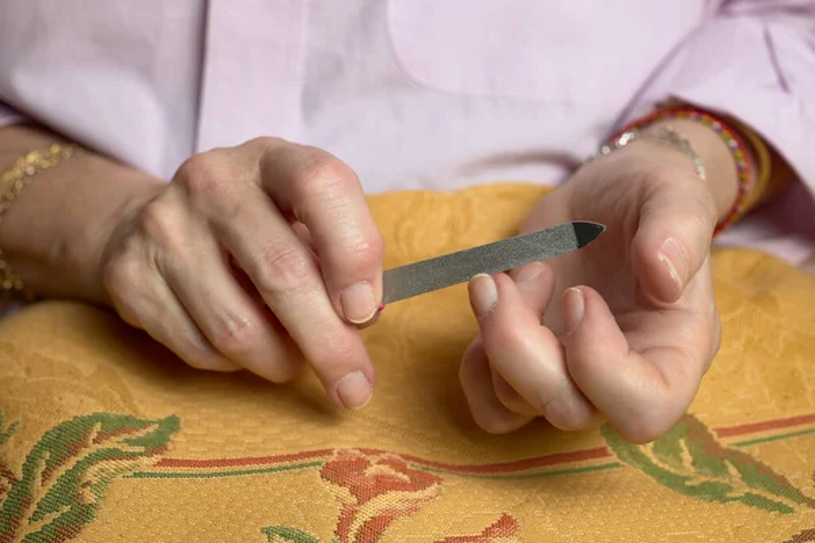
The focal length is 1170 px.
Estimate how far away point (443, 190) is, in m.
0.474
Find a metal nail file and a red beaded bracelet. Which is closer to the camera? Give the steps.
Metal nail file: at (486, 259), depth ~ 35.6 cm
Red beaded bracelet: at (730, 143), depth ~ 48.0 cm
Compare the depths: 35.6 < 48.0
Closer: metal nail file
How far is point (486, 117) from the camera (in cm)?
46.7
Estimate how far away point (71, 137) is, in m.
0.470
